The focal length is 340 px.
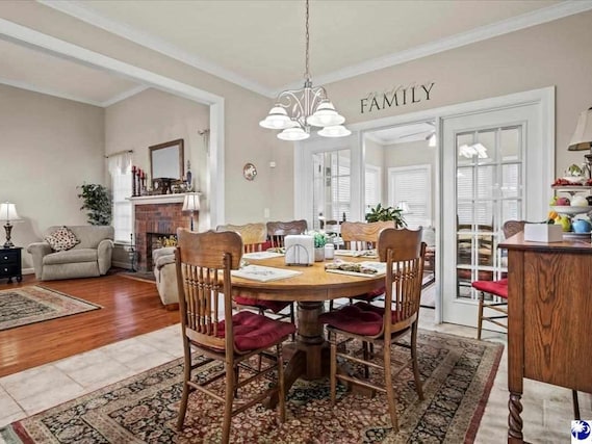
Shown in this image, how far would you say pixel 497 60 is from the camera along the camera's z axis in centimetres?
307

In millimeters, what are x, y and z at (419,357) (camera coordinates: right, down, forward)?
(934, 1018, 2560)

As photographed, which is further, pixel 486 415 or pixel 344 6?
pixel 344 6

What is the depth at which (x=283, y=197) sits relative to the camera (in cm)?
470

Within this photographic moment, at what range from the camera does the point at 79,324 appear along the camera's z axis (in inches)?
137

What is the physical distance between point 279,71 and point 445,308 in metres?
3.23

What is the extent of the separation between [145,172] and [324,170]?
12.3 ft

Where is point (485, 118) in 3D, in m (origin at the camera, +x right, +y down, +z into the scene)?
(1.78, -0.98, 3.18)

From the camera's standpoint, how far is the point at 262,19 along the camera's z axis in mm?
3024

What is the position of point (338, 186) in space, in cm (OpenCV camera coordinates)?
(54, -44, 429)

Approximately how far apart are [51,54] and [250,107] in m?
2.12

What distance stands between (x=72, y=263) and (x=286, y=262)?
5092 millimetres

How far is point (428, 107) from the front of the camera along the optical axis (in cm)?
345

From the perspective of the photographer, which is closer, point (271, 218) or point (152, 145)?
point (271, 218)

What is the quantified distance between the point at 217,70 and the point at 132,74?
1.03m

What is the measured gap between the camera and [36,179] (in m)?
6.43

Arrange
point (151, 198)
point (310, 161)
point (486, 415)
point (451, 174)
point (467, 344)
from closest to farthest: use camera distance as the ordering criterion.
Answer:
point (486, 415) → point (467, 344) → point (451, 174) → point (310, 161) → point (151, 198)

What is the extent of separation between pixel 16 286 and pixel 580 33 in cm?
740

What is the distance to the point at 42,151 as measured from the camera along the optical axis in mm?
6487

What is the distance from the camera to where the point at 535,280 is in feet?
4.09

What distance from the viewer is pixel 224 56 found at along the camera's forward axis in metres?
3.73

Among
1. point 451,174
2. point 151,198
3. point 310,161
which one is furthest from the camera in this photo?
point 151,198
